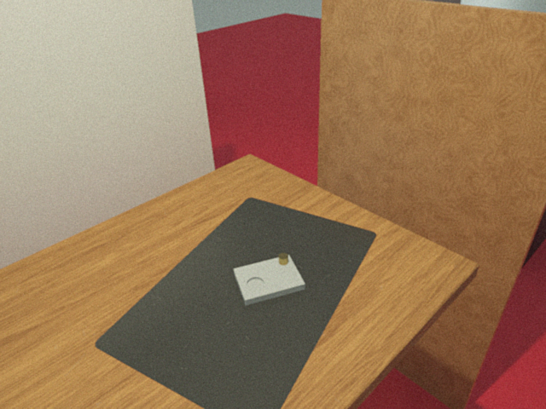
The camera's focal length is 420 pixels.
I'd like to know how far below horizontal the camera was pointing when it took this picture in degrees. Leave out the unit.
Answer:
35
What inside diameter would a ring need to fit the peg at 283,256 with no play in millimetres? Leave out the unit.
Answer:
15
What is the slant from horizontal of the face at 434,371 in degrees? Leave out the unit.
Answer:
90
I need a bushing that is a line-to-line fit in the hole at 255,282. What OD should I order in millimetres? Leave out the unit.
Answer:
25
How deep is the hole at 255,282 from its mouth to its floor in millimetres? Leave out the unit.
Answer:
4
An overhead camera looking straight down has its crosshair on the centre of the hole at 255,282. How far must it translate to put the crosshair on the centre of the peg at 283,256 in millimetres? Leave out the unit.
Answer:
61
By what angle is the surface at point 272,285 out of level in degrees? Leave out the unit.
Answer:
0
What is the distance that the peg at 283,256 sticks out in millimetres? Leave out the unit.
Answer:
13
